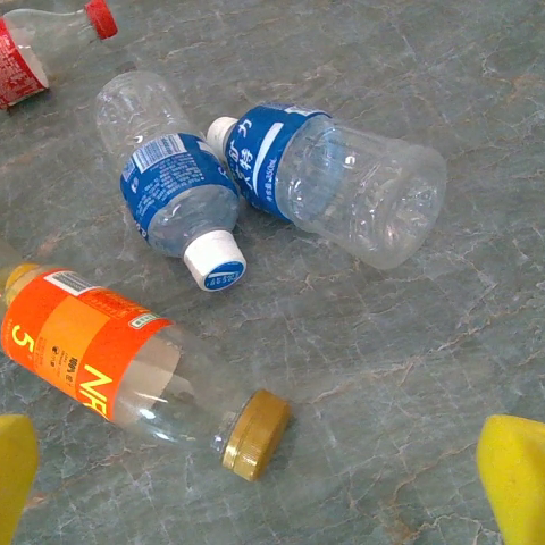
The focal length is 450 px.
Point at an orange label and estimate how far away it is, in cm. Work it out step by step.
Pixel: (70, 329)
Opposite edges: (48, 382), (105, 289)
Size in pixels = √((105 - 48)² + (382 - 289)²) = 109 px
Physical size ≈ 5.4 cm
Depth = focal length · physical size / size in pixels = 450 · 5.4 / 109 = 22.3 cm
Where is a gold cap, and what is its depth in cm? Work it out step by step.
Pixel: (262, 422)
Opposite edges: (237, 473), (276, 396)
Size in pixels = √((276 - 237)² + (473 - 396)²) = 86 px
Physical size ≈ 3.8 cm
Depth = focal length · physical size / size in pixels = 450 · 3.8 / 86 = 19.9 cm
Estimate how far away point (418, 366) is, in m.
0.24
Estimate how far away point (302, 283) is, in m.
0.27
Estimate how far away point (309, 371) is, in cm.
24.7
